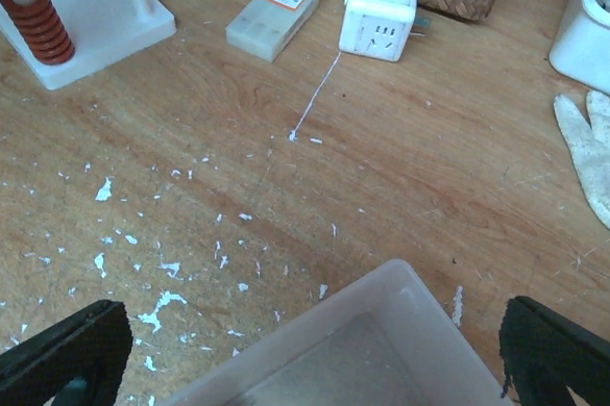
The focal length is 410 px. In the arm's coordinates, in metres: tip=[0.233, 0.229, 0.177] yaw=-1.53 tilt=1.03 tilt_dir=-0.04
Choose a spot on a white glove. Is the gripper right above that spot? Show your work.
White glove: pixel (607, 170)
Where the gripper would land: (283, 382)
Gap right in the picture ≈ 0.259 m
Gap up in the picture ≈ 0.159 m
Picture right, in the arm's axes = (cos(yaw), sin(yaw)) = (cos(-1.53), sin(-1.53)) = (0.041, -0.999)
Picture up, in the arm's axes = (-sin(yaw), cos(yaw)) = (0.999, 0.041)
Move = gap right × picture right + gap up × picture up = 0.259 × (0.041, -0.999) + 0.159 × (0.999, 0.041) = (0.169, -0.252) m
New position = tip + move = (0.233, 0.229) + (0.169, -0.252) = (0.402, -0.023) m
Length of the move = √(0.169² + (-0.252)²) = 0.303 m
Lined up (within 0.02 m)? 0.303 ≥ 0.02, so no
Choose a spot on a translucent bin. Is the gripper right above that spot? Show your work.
Translucent bin: pixel (419, 295)
Where the gripper would land: (283, 382)
Gap right in the picture ≈ 0.061 m
Gap up in the picture ≈ 0.034 m
Picture right, in the arm's axes = (cos(yaw), sin(yaw)) = (cos(-1.53), sin(-1.53)) = (0.041, -0.999)
Picture up, in the arm's axes = (-sin(yaw), cos(yaw)) = (0.999, 0.041)
Move = gap right × picture right + gap up × picture up = 0.061 × (0.041, -0.999) + 0.034 × (0.999, 0.041) = (0.036, -0.060) m
New position = tip + move = (0.233, 0.229) + (0.036, -0.060) = (0.269, 0.169) m
Length of the move = √(0.036² + (-0.060)²) = 0.070 m
Lined up (within 0.02 m)? 0.070 ≥ 0.02, so no
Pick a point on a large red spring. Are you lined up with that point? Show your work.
Large red spring: pixel (40, 21)
Where the gripper would land: (283, 382)
Gap right in the picture ≈ -0.185 m
Gap up in the picture ≈ 0.222 m
Picture right, in the arm's axes = (cos(yaw), sin(yaw)) = (cos(-1.53), sin(-1.53)) = (0.041, -0.999)
Picture up, in the arm's axes = (-sin(yaw), cos(yaw)) = (0.999, 0.041)
Move = gap right × picture right + gap up × picture up = -0.185 × (0.041, -0.999) + 0.222 × (0.999, 0.041) = (0.214, 0.194) m
New position = tip + move = (0.233, 0.229) + (0.214, 0.194) = (0.447, 0.423) m
Length of the move = √(0.214² + 0.194²) = 0.289 m
Lined up (within 0.02 m)? 0.289 ≥ 0.02, so no
